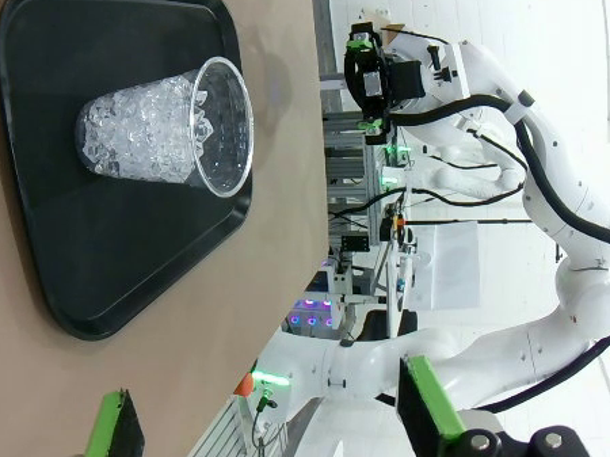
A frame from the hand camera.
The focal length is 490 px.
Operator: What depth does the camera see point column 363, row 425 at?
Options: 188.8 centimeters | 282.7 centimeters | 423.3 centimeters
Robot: 282.7 centimeters
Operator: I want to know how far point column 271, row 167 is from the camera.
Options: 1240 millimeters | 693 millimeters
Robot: 693 millimeters
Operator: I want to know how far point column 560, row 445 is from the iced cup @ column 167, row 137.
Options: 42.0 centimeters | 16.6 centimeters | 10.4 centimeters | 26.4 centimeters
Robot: 26.4 centimeters
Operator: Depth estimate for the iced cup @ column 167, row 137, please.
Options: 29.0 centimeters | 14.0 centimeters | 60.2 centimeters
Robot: 29.0 centimeters
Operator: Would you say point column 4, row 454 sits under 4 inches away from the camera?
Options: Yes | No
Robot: No
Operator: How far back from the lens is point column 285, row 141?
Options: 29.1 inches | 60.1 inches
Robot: 29.1 inches
